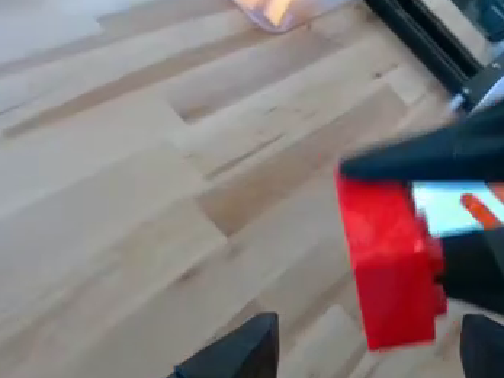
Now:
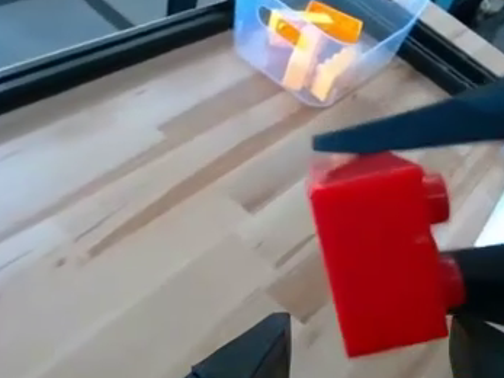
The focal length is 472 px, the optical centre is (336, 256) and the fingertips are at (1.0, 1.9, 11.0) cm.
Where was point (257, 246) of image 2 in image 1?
[191, 155]
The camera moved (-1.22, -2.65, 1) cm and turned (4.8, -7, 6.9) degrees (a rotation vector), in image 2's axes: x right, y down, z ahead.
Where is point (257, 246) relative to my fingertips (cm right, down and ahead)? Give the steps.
Match in image 1: (191, 155)
Lens distortion: small
Without the rotation = (191, 155) rotated by (-4.8, 7, -6.9) degrees = (245, 212)
Shift in y = 212 - 246 = -34 px
Pixels from centre = 212 - 256 = -44 px
Depth = (focal length * move down - pixels from centre * move ahead) / shift = (472 * (-2.65) - (-44) * 1) / (-34) = (-1250.8 - (-44)) / (-34) = -1206.8 / (-34) = 35.5 cm
Right of the camera = (x - centre x) * depth / focal length = (257 - 336) * 35.5 / 472 = -5.9 cm
Down from the camera = (y - centre y) * depth / focal length = (246 - 256) * 35.5 / 472 = -0.8 cm
From the fingertips = (right, down, depth) - fingertips = (-5.9, -0.8, 35.5) - (1.0, 1.9, 11.0) = (-6.9, -2.7, 24.5) cm
Between the fingers? no
